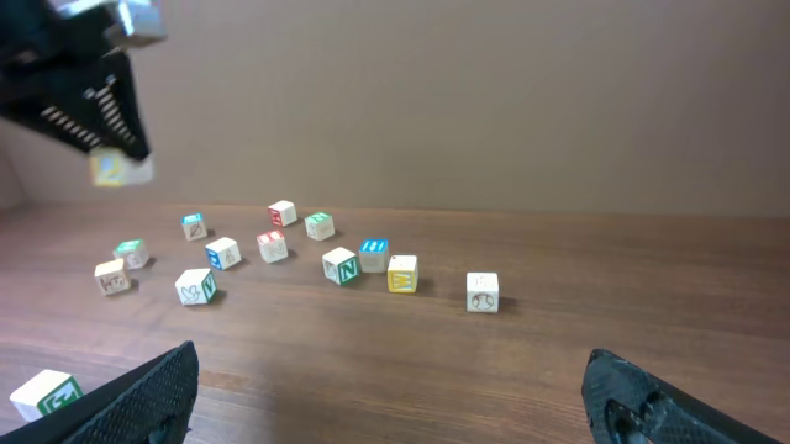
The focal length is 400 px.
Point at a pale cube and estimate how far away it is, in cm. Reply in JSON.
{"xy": [482, 281], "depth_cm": 39.8}
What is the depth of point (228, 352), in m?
0.378
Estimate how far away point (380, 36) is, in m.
0.559
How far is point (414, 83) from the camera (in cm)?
57.5
